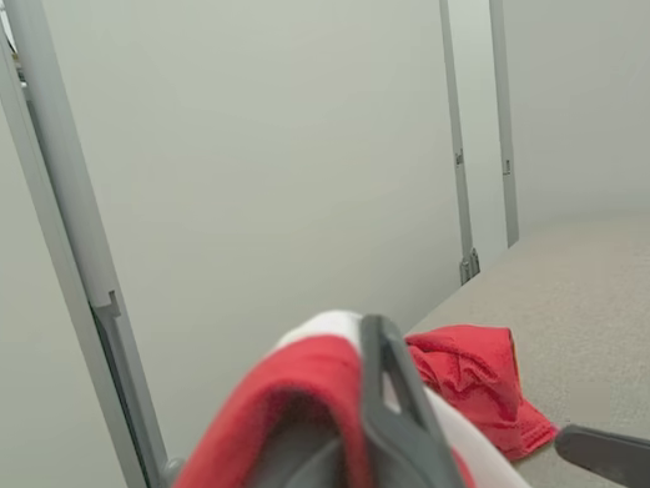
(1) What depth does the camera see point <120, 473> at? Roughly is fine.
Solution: I'd say 31 inches.
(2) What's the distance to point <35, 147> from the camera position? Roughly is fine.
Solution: Its depth is about 28 inches.
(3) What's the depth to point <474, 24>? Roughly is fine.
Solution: I'd estimate 57 inches.
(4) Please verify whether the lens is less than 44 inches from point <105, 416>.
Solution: yes
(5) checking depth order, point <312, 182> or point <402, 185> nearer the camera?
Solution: Point <312, 182>, I think.
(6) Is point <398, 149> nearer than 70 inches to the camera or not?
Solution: yes
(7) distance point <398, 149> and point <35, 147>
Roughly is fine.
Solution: approx 32 inches
